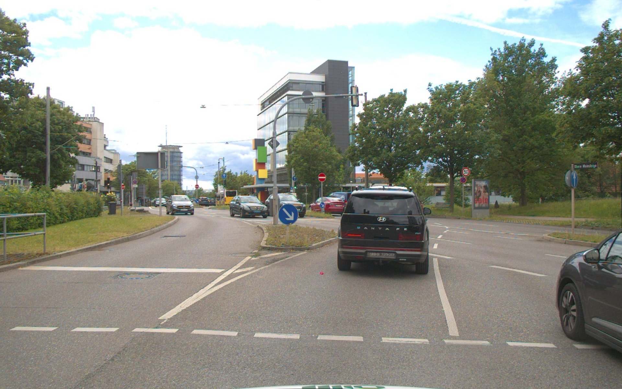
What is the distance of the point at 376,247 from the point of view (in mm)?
9814

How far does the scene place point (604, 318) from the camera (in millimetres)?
5390

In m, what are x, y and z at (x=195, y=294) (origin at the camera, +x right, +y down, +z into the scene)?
(-1.95, 1.60, 8.49)

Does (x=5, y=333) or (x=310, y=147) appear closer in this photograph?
(x=5, y=333)

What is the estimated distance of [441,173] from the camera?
130ft

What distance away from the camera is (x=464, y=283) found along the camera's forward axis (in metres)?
10.2

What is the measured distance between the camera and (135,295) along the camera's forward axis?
8370 mm

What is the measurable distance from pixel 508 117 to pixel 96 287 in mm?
38366

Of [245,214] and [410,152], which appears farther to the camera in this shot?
[410,152]

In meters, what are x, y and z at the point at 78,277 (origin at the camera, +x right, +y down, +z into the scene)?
(-4.66, 1.61, 10.25)

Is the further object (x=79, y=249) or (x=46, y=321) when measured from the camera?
(x=79, y=249)

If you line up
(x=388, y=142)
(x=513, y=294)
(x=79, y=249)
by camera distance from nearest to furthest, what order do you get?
1. (x=513, y=294)
2. (x=79, y=249)
3. (x=388, y=142)

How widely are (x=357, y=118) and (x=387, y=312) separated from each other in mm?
40666

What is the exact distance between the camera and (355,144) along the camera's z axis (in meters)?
46.3

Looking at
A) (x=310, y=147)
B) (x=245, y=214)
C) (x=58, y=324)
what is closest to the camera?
(x=58, y=324)

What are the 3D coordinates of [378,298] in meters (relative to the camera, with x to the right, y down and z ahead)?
(1.03, 1.68, 8.57)

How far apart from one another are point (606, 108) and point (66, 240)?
23161 mm

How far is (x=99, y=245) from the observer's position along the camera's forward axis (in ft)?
50.0

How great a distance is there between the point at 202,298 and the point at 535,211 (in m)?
36.6

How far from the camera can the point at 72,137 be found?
170 ft

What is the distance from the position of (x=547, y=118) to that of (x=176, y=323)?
38.9 m

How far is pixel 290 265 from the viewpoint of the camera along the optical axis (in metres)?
12.3

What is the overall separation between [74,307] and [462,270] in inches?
322
